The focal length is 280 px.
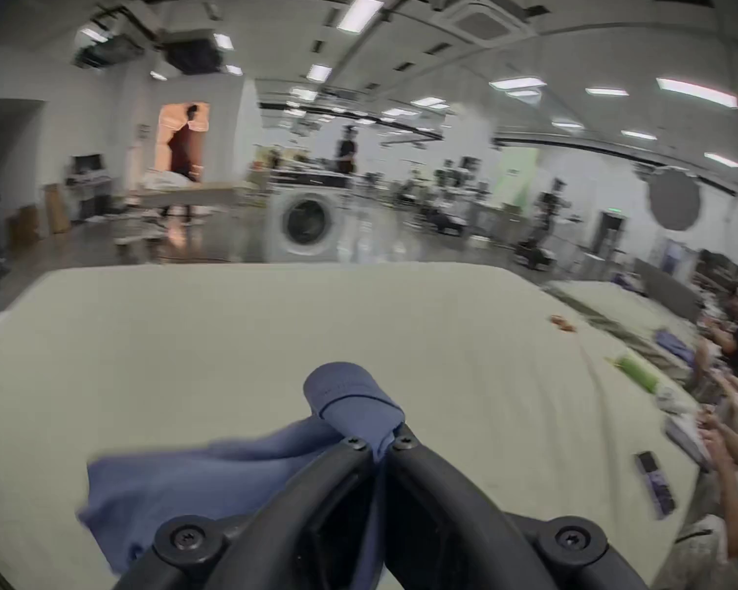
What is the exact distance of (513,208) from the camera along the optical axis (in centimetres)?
481.8

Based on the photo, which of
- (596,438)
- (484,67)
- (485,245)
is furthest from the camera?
(484,67)

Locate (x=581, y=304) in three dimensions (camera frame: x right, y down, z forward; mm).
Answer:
(1352, 50, 1427)

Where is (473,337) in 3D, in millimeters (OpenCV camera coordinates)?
(255, 103, 639)

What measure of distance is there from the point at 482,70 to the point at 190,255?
820.1 centimetres

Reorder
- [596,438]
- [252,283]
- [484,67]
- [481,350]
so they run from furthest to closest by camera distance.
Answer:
[484,67] → [252,283] → [481,350] → [596,438]

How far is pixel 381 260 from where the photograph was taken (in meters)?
3.065

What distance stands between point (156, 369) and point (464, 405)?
534 mm

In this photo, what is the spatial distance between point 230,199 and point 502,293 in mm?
1803

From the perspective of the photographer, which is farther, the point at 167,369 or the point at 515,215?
the point at 515,215

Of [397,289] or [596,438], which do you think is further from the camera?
[397,289]

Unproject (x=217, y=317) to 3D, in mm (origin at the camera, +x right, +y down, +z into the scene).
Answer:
(-331, 47, 551)

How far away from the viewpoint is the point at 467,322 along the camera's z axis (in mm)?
708

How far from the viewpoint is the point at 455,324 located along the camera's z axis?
0.686 metres

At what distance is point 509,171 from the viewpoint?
16.429 feet

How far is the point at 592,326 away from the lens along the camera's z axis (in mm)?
827

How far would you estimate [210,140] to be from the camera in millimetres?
5092

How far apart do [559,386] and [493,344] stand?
191 mm

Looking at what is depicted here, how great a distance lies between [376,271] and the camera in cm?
94.8

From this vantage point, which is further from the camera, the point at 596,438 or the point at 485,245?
the point at 485,245

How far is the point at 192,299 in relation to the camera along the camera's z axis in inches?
23.45

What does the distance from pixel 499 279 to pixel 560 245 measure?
13.822 feet

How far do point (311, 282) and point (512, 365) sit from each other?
1.890ft
